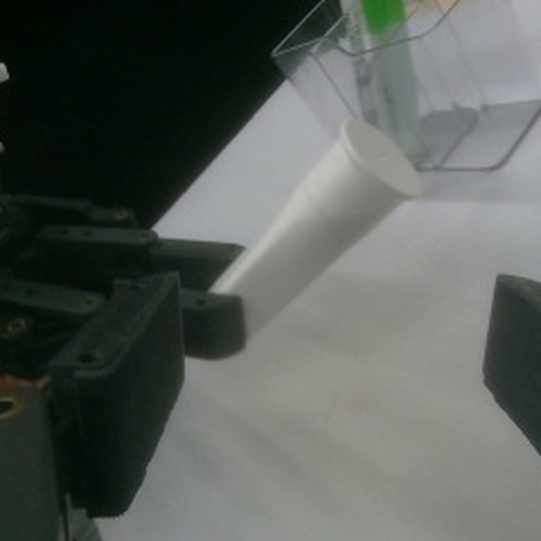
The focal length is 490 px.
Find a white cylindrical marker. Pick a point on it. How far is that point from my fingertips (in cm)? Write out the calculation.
Where the fingertips would meet: at (328, 299), depth: about 11.2 cm
White cylindrical marker: at (361, 179), depth: about 12.2 cm
Ahead = object depth - fingertip depth = 12.2 - 11.2 = 1.0 cm
Right of the fingertips: about 0.9 cm
Down from the fingertips: about -2.9 cm
Straight-line distance = sqrt(ahead^2 + right^2 + down^2) = sqrt(1.0^2 + 0.9^2 + (-2.9)^2) = 3.2 cm
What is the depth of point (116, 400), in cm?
6.4
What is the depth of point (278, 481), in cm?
21.8
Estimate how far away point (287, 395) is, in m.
0.251
